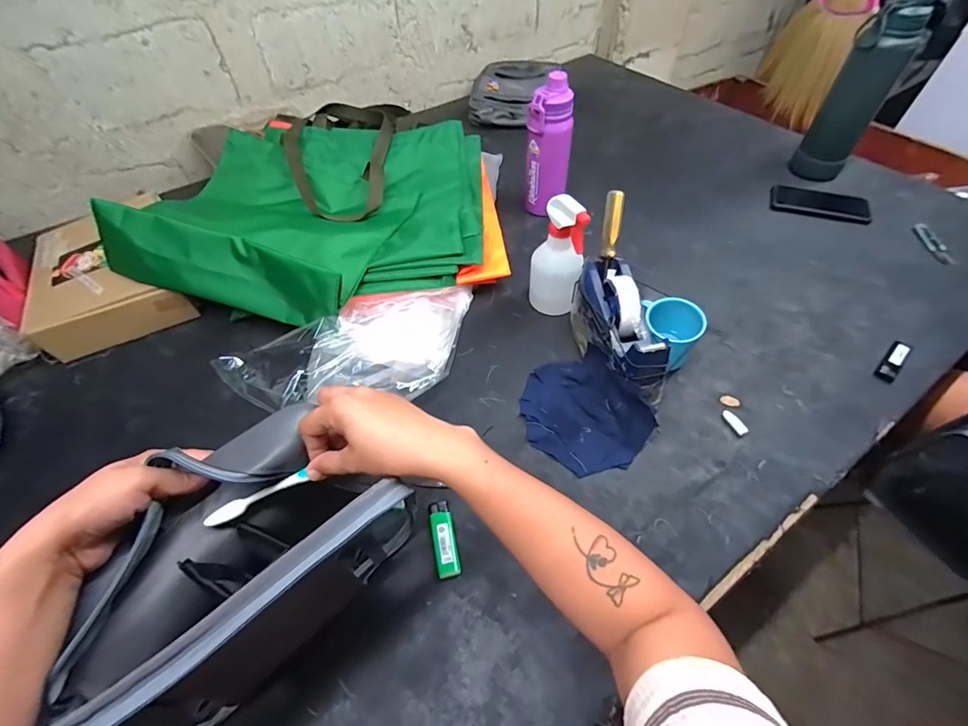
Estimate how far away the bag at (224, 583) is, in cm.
36.2
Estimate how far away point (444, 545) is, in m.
0.473
